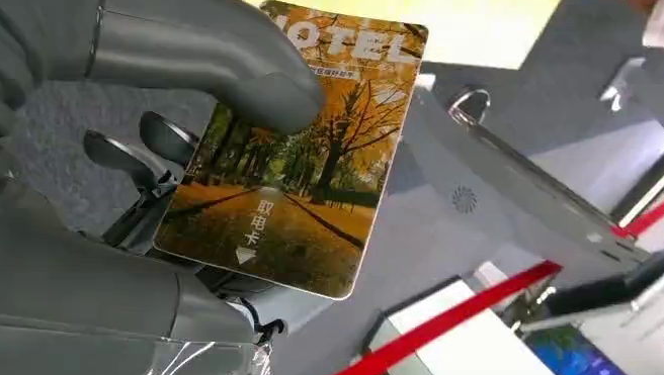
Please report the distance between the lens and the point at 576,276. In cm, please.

Close to 125.5 centimeters.

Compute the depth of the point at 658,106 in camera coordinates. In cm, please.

I'd say 294.9 centimeters.

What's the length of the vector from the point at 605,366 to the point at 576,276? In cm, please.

Around 770.8 centimeters, point to point.

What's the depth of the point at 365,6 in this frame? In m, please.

The camera is 0.369 meters from the point at 365,6.

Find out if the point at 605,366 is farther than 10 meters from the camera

No.

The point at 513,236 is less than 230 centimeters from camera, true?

Yes.

